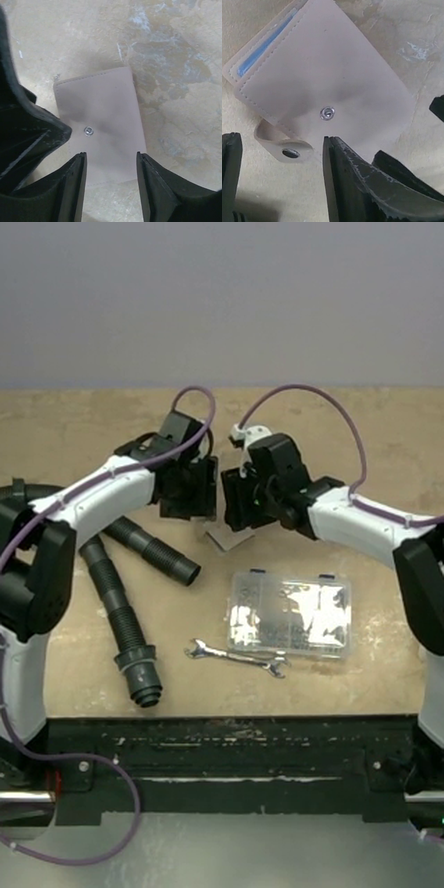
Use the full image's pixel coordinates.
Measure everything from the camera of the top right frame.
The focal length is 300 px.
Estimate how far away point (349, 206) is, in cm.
8.4
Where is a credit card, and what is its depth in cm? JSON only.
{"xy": [254, 57], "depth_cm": 16.6}
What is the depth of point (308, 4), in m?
0.16
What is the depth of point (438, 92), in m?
0.22
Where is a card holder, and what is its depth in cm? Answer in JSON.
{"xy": [324, 89], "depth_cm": 17.1}
